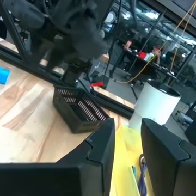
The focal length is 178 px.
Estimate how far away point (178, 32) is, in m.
4.062
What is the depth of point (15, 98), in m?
0.437
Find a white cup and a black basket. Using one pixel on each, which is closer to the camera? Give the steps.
White cup: pixel (157, 106), depth ≈ 46.8 cm
Black basket: pixel (80, 109), depth ≈ 54.5 cm
Compare the depths: 46.8 < 54.5
Closer to the camera: white cup
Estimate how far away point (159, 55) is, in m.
4.194
